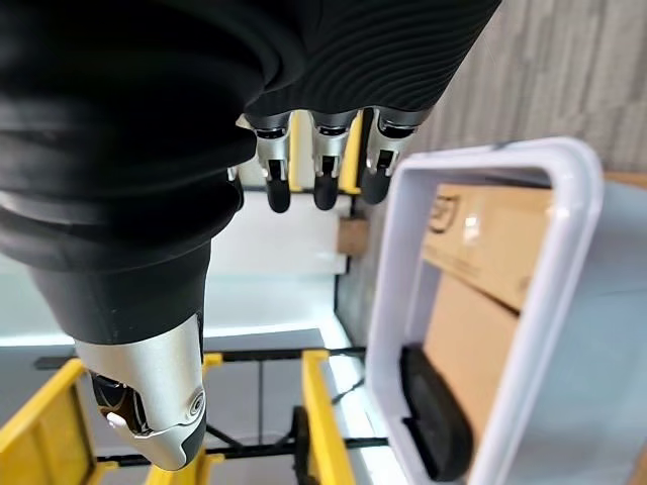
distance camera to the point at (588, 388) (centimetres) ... 35
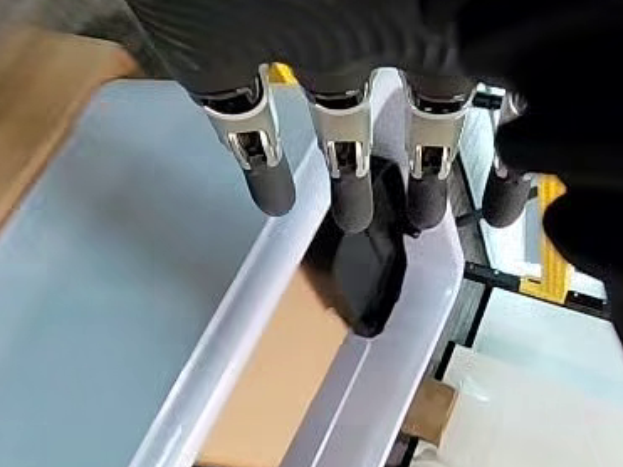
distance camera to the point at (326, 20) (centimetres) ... 8
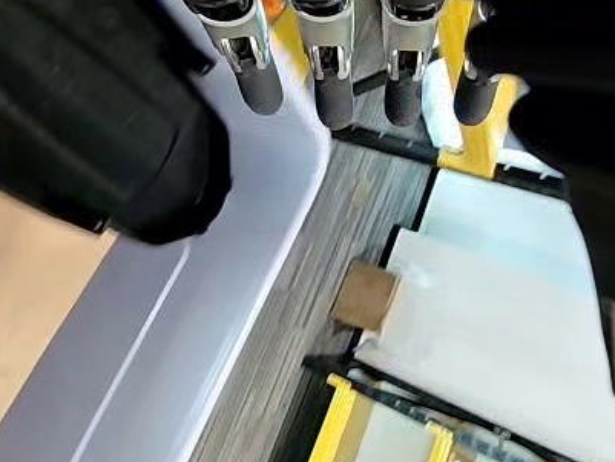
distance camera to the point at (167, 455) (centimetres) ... 36
